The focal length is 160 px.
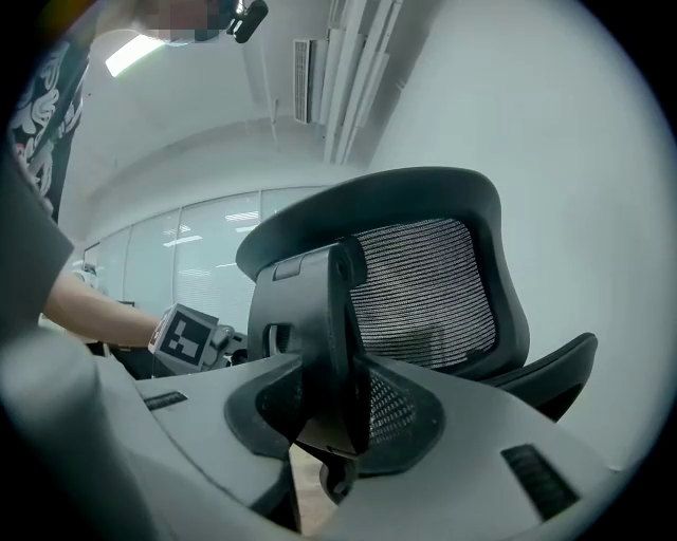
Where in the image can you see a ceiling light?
(135,54)

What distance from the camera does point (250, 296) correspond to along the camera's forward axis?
4.582 feet

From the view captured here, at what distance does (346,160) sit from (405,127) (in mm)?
921

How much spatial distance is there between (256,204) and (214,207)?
1.709 feet

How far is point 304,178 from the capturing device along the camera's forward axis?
172.5 cm

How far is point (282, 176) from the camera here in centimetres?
168.2

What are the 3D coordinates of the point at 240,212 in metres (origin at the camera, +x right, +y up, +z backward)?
(-1.075, 0.603, -1.530)

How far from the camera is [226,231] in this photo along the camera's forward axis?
1.467m

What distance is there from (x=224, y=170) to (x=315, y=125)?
4.536 ft

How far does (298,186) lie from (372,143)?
104.3 cm

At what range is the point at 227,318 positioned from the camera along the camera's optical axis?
131.6 cm

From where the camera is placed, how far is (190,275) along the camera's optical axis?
1.311 metres

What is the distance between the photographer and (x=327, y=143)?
1.551m

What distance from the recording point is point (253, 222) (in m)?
1.537

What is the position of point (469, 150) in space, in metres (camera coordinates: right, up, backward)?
(0.704, 0.641, -0.606)

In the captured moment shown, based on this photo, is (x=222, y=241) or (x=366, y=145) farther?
(x=366, y=145)

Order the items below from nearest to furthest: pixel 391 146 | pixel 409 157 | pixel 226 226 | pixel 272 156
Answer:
1. pixel 409 157
2. pixel 391 146
3. pixel 226 226
4. pixel 272 156

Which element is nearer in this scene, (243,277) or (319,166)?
(243,277)
